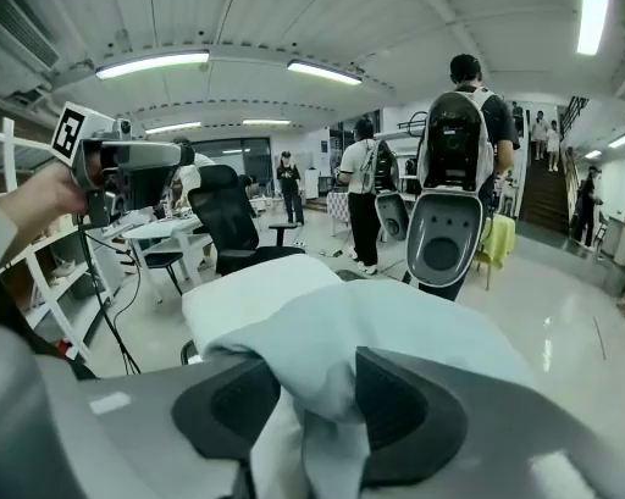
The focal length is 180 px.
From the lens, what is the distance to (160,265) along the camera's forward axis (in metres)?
1.557

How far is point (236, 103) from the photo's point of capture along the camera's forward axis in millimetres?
3414

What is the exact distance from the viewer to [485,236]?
1261mm

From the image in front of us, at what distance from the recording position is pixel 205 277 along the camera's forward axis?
2108mm

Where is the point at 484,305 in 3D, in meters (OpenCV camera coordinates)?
(1.561, 0.496, 1.257)

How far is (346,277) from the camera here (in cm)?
70.0

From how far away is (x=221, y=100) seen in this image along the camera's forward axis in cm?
317.2

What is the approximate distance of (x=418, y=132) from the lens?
2.704 m

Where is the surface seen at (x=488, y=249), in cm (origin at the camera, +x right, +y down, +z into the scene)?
(155.2, -1.8, 124.3)

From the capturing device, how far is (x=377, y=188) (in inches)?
60.00
